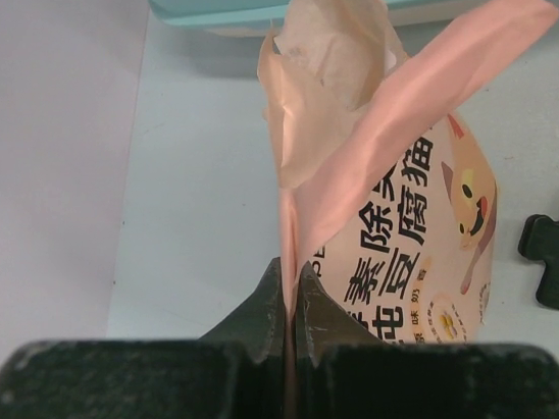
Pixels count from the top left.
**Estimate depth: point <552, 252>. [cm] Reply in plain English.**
30.2 centimetres.

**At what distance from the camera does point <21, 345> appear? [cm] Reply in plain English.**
51.5 centimetres, roughly.

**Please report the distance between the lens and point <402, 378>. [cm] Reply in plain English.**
That's 3.2 centimetres.

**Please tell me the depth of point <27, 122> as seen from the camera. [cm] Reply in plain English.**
I'd say 49.6 centimetres.

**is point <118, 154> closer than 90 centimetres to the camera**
Yes.

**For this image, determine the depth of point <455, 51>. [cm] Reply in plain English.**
The camera is 9.6 centimetres from point <455, 51>.

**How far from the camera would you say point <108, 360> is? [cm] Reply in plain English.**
Looks like 3.4 centimetres.

